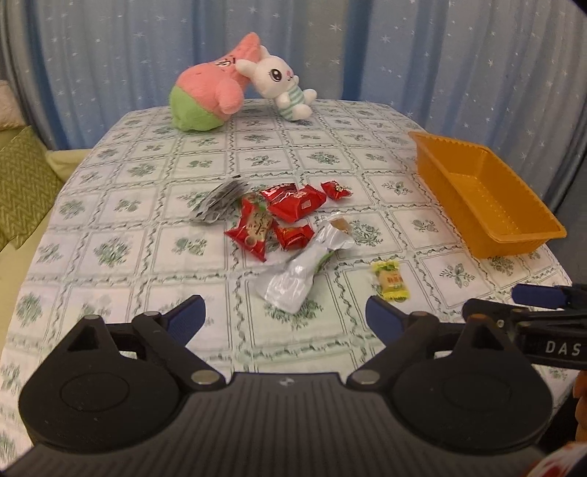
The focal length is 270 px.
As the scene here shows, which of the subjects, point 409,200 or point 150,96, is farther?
point 150,96

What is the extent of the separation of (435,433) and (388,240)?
0.970ft

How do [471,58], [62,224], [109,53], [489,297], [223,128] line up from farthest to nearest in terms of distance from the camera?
[109,53] → [471,58] → [223,128] → [62,224] → [489,297]

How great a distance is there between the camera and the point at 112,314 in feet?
0.720

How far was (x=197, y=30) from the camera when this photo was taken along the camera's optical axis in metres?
0.687

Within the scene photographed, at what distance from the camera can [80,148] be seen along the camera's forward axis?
96.4cm

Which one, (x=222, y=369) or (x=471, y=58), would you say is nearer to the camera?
(x=222, y=369)

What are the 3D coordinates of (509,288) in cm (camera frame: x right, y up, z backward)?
(28.9, -7.4, -26.1)

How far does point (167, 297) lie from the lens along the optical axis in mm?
242

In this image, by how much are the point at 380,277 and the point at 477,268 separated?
0.487 feet

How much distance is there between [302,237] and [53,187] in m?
1.128

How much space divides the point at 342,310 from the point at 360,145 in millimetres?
358

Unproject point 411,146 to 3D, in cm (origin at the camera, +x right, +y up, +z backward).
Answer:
(26.5, 18.1, -52.0)

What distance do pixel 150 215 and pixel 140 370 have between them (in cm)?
30.6

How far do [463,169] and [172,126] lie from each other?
61.8 cm

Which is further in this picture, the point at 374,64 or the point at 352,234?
the point at 374,64

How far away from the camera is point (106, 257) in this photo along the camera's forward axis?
26.8 cm

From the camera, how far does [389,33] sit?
2.059 feet

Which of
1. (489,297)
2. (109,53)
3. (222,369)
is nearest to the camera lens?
(222,369)

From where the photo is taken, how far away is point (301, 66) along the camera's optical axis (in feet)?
2.329

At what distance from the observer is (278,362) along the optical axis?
0.680 ft

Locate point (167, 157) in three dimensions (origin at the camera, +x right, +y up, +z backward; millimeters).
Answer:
(-202, 126, -425)

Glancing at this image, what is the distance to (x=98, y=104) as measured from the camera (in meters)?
0.820
